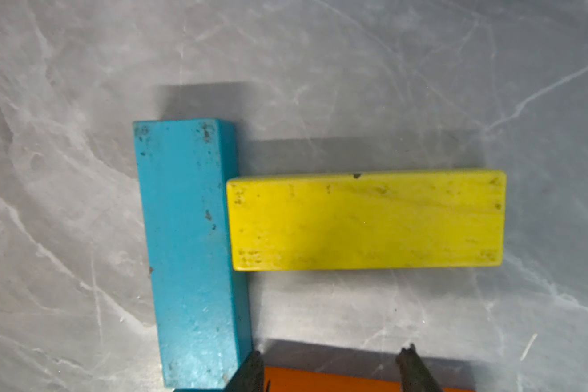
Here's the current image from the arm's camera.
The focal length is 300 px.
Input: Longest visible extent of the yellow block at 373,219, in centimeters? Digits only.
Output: 9
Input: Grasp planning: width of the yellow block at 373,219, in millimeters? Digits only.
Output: 30
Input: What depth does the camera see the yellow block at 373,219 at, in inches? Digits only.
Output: 4
